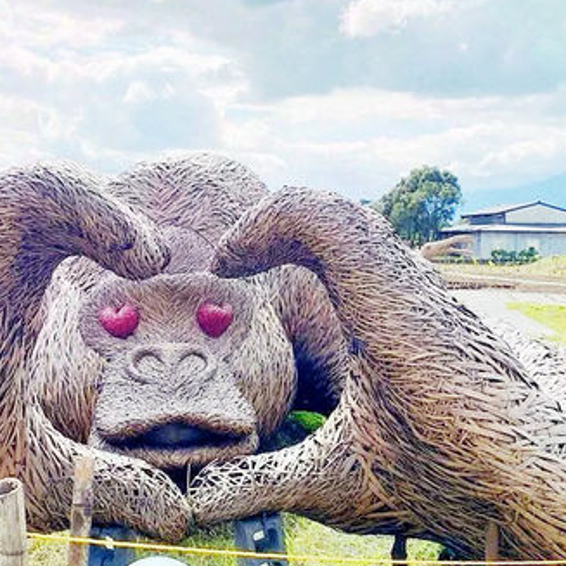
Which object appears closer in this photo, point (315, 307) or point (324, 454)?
point (324, 454)

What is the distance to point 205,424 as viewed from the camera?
19.3 feet

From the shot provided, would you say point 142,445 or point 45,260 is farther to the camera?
point 142,445

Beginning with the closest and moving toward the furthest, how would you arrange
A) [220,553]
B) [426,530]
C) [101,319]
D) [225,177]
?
[220,553]
[426,530]
[101,319]
[225,177]

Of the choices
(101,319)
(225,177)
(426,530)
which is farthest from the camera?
(225,177)

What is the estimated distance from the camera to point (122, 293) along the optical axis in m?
6.66

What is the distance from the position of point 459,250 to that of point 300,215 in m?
43.9

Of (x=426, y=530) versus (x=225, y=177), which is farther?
(x=225, y=177)

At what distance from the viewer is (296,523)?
7542 mm

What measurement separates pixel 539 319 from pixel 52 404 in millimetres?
15210

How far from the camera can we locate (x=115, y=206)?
4.78m

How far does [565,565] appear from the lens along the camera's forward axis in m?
4.87

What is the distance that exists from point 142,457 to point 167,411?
0.98 ft

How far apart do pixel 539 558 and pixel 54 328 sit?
131 inches

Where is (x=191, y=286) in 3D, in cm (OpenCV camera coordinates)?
(-61, 2, 674)

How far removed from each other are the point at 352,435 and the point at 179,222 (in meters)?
2.68

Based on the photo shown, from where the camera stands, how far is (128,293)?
6659mm

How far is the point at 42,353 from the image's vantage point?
655 centimetres

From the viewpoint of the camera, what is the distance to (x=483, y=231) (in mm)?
58690

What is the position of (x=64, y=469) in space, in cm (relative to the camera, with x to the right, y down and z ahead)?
(-110, 95, 510)

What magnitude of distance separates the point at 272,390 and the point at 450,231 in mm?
49935

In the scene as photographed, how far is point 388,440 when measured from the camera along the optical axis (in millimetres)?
5222

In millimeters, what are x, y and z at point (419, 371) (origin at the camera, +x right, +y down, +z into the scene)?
(636, 412, 4876)
